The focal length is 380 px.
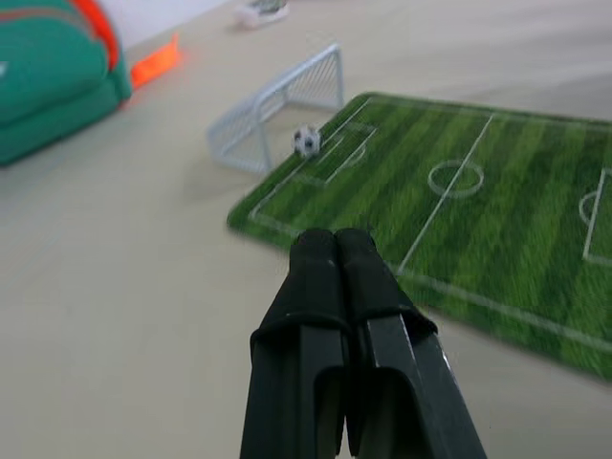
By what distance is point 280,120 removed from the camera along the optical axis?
37.4cm

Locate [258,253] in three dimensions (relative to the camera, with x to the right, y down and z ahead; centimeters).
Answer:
(-3.1, 1.5, 24.5)

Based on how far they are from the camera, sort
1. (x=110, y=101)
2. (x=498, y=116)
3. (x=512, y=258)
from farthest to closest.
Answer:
1. (x=110, y=101)
2. (x=498, y=116)
3. (x=512, y=258)

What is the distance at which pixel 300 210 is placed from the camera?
0.883ft

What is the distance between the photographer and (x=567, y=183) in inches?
9.15

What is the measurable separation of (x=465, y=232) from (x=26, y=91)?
1.300 feet

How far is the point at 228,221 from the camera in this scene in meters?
0.276

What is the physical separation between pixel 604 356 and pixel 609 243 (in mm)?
70

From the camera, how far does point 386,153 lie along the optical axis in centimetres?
30.3

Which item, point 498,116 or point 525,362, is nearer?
point 525,362

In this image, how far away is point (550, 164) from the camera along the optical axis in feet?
0.817

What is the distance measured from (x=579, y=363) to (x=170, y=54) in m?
0.597

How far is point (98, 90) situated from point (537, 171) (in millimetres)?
419

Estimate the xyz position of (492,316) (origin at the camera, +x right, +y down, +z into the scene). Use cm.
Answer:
(8.7, 4.0, 17.5)

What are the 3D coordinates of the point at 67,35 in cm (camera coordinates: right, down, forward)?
(-24.4, -20.0, 38.0)

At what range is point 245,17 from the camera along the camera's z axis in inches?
25.23

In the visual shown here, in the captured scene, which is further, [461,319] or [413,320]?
[461,319]

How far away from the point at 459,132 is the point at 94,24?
0.406m

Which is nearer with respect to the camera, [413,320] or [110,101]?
[413,320]

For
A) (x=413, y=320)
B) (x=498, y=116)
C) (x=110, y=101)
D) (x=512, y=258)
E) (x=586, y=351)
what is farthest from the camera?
(x=110, y=101)

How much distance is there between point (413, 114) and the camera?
340mm

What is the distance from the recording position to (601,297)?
0.170m

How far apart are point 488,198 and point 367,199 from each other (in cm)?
7.7
